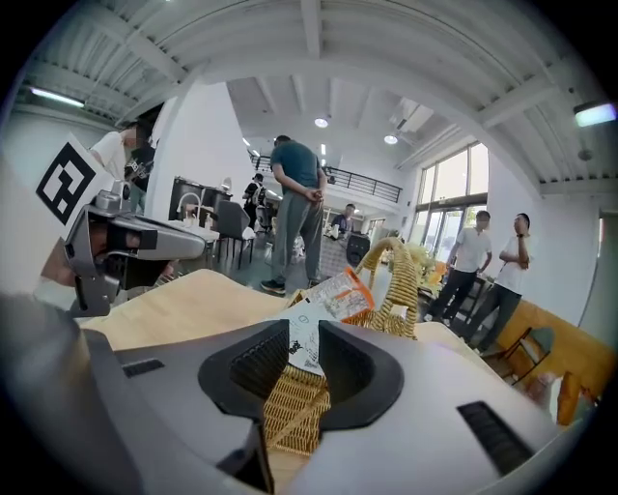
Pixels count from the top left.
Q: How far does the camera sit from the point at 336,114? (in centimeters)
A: approx. 417 cm
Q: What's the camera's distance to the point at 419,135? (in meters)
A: approx. 3.44 m
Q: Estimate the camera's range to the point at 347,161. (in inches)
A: approx. 210 in
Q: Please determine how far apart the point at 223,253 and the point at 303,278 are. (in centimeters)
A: approx. 129 cm
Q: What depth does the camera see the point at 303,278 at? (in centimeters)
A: approx. 209 cm
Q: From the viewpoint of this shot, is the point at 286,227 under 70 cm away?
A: no
